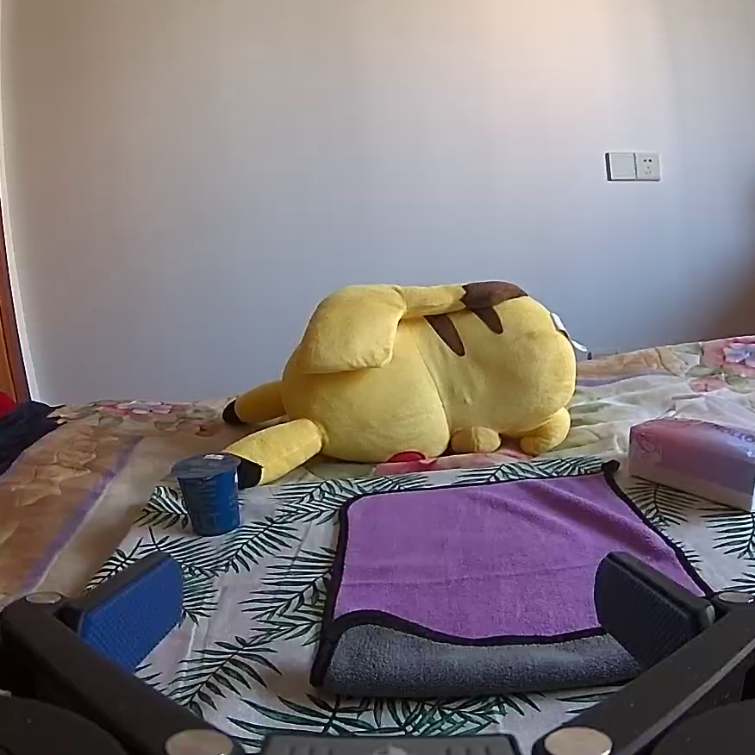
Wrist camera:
Looking at the picture, what's the actual width of the blue cup? A rough figure will do.
5 cm
Estimate how far the yellow plush toy at (394,370) lies from the blue cup at (207,479) in the physical scene. A rough figure will do.
30 cm
Estimate how far from the lens the purple towel is. A rough figure will do.
48 cm
